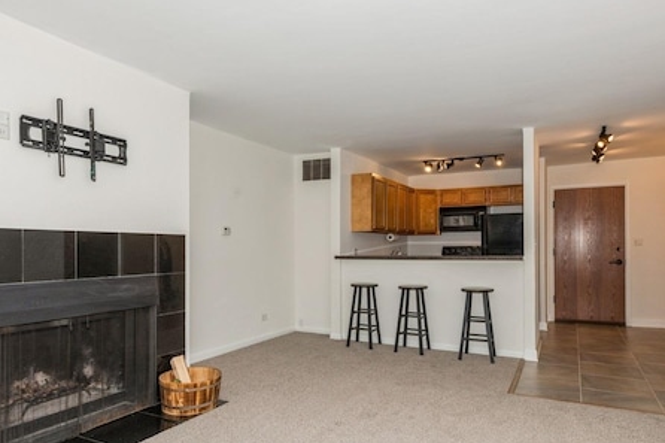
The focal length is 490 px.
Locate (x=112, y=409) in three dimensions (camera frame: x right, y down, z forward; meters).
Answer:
(-1.49, 1.28, 3.23)

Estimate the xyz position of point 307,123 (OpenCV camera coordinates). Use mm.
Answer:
(-255, -998, 5048)

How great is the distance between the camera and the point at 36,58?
2.89m

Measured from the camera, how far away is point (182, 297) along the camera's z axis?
3.83m

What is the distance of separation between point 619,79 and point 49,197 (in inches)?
161

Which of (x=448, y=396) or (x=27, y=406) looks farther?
(x=448, y=396)

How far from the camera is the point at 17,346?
272cm

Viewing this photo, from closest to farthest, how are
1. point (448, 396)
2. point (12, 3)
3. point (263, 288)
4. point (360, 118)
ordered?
point (12, 3) → point (448, 396) → point (360, 118) → point (263, 288)

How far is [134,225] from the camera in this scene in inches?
137

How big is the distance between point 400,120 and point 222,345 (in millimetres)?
3052

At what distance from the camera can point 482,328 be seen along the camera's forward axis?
549cm

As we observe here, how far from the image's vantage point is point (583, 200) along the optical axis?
24.7 ft

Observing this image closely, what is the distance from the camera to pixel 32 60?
2.86 metres

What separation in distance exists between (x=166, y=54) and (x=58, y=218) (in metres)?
1.26

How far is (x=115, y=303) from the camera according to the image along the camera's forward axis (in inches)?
127

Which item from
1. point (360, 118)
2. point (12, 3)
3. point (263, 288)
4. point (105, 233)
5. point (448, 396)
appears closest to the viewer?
point (12, 3)

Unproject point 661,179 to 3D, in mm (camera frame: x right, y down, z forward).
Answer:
(4658, -580, 7080)

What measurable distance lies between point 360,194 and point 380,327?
5.75ft

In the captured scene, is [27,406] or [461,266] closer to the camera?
[27,406]

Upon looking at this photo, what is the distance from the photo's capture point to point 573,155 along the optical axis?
6.96 m

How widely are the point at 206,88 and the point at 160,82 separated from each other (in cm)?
36

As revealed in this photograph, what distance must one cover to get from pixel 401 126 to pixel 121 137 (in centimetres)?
288

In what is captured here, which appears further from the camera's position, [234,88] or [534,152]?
[534,152]
